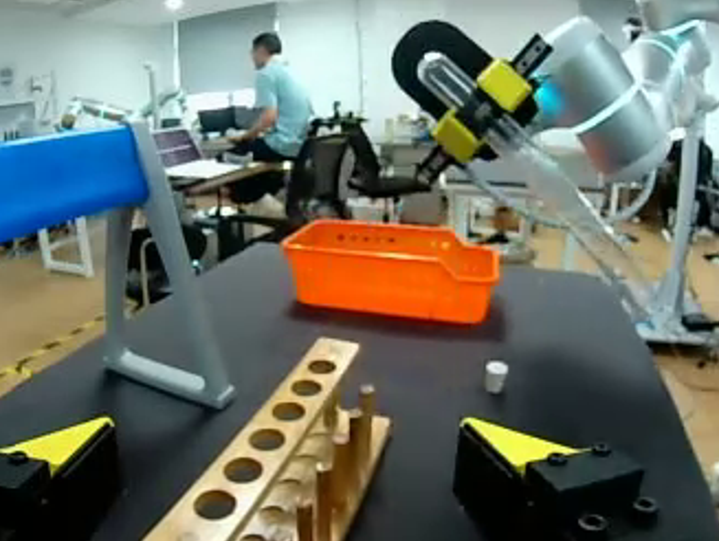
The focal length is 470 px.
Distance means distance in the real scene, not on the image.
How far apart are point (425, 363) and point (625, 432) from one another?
235mm

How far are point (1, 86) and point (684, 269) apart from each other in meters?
5.723

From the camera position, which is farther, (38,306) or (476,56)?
(38,306)

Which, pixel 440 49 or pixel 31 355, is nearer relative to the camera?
pixel 440 49

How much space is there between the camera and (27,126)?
3.736 m

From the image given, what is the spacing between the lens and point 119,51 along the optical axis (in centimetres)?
485.2

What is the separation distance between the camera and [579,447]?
0.367 meters

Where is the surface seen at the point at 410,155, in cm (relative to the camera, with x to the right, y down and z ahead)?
(44.4, -96.9, 387.7)

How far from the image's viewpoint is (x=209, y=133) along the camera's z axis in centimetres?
580.6

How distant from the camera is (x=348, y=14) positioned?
495.4 cm

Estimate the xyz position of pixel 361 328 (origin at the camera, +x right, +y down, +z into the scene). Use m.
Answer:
(0.004, 0.074, 0.591)

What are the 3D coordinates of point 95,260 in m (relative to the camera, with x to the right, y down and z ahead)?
(-2.019, -0.067, 3.194)

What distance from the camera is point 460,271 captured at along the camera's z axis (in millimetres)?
710

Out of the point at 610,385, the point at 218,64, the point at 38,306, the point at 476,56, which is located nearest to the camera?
the point at 476,56

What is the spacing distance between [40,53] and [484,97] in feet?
17.746

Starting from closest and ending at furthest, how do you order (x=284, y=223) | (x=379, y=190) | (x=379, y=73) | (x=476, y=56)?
(x=476, y=56)
(x=284, y=223)
(x=379, y=190)
(x=379, y=73)

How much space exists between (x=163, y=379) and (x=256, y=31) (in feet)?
19.261

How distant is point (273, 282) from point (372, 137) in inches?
184.18

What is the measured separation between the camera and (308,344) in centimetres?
55.3

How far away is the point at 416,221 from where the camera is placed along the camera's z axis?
4.159m

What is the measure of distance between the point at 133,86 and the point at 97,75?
2.018ft

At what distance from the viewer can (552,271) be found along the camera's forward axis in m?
0.811

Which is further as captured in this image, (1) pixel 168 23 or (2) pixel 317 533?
(1) pixel 168 23
